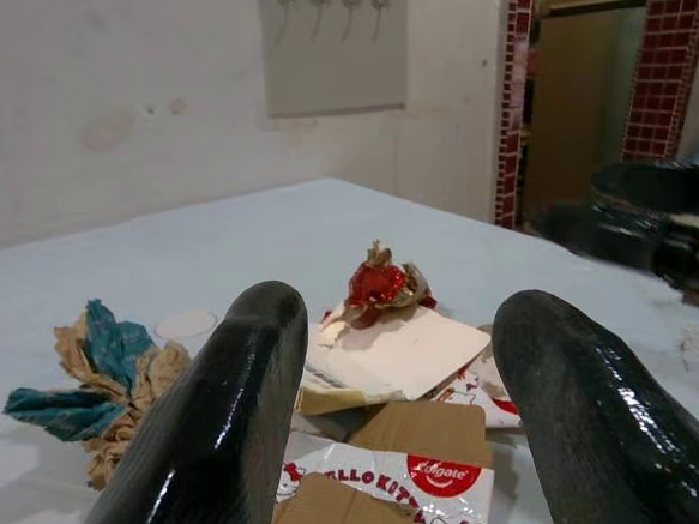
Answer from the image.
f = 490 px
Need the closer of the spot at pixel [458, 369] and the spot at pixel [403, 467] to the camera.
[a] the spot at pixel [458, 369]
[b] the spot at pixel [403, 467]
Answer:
b
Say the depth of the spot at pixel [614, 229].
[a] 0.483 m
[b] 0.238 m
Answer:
b
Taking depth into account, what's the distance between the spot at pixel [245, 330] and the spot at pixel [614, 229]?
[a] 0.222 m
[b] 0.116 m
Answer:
a
